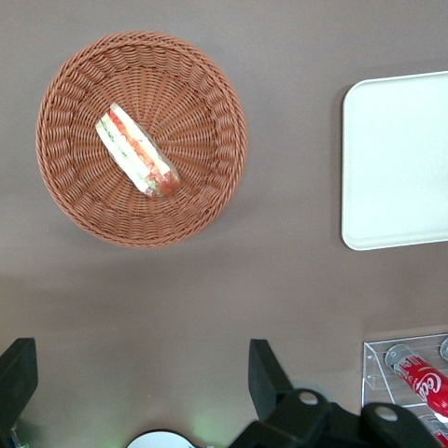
Q1. Relative to the gripper's current aim, how far over and up or down is the basket weave at x=166, y=84?
A1. 0.2 inches right, 7.8 inches up

Q2. Would moving the gripper 32 inches in its pointing direction leave it still before the basket weave at x=166, y=84?
A2. no

